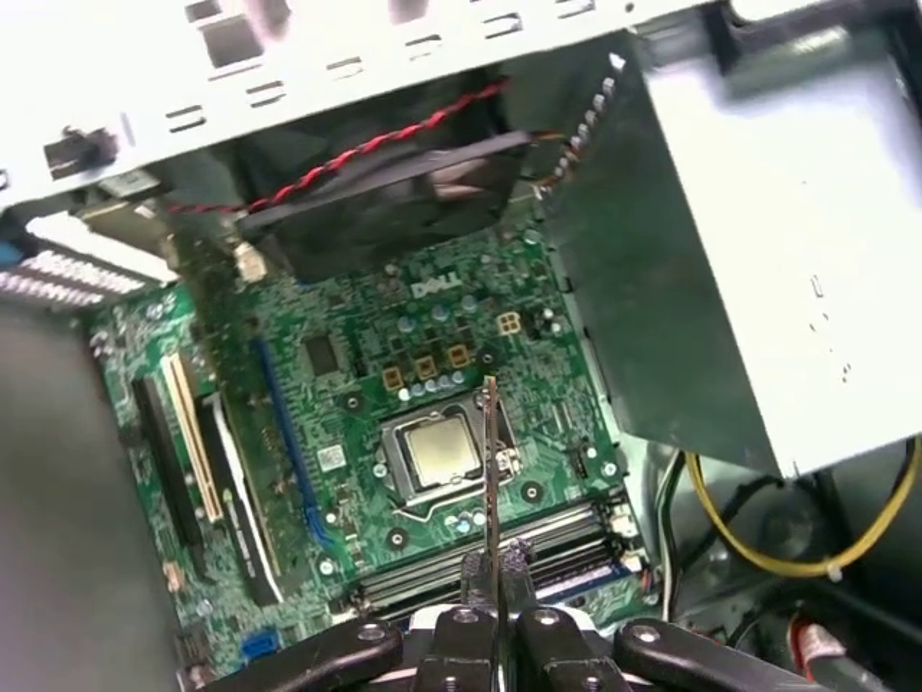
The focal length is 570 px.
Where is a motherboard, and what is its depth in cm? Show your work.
Pixel: (298, 418)
Opposite edges: (133, 469), (599, 399)
Apparent size = √((599 - 133)² + (469 - 399)²) = 471 px
Physical size ≈ 24.9 cm
Depth = focal length · physical size / apparent size = 570 · 24.9 / 471 = 30.1 cm
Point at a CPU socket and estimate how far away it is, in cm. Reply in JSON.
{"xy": [434, 443], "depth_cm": 29.9}
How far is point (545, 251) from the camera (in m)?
0.31
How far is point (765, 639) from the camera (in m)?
0.30
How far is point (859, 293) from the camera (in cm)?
17.0
